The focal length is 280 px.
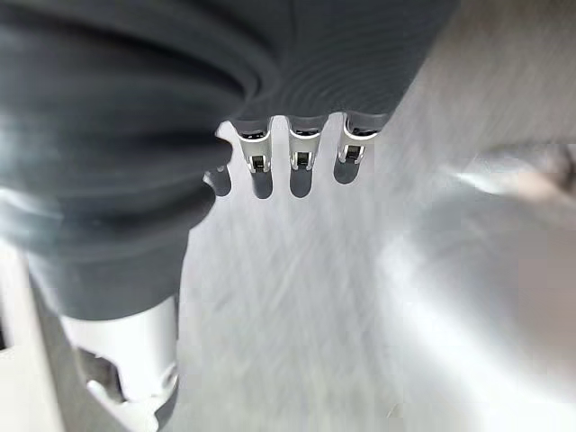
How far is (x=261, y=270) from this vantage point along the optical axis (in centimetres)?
70.7

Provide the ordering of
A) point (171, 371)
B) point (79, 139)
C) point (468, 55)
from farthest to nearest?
point (468, 55), point (171, 371), point (79, 139)

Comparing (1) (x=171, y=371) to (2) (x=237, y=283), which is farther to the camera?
(2) (x=237, y=283)

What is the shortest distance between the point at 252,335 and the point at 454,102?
696mm

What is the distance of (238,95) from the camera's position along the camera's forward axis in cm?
6.6

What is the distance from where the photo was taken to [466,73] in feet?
1.854

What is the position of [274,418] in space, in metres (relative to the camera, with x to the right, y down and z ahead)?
(0.002, 0.475, 0.722)

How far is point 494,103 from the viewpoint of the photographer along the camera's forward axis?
0.552 m

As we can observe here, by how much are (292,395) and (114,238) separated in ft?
2.531

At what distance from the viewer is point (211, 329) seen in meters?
0.764

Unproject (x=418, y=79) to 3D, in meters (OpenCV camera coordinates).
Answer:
(0.308, -0.323, 0.606)

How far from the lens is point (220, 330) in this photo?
2.477ft

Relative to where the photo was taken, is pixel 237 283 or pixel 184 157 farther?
pixel 237 283

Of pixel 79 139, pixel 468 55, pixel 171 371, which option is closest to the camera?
pixel 79 139

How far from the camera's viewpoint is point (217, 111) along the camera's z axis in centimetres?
6.4

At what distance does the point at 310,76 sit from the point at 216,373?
2.704 ft

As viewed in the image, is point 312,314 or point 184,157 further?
point 312,314

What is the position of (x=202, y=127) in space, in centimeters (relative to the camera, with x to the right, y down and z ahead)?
(-1.5, -2.2, 6.1)

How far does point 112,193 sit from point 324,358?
2.315ft

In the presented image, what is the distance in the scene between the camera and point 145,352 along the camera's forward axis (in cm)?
6.3

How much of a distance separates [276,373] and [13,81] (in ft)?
2.542

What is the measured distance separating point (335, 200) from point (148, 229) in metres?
0.603

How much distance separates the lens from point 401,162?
1.868 ft
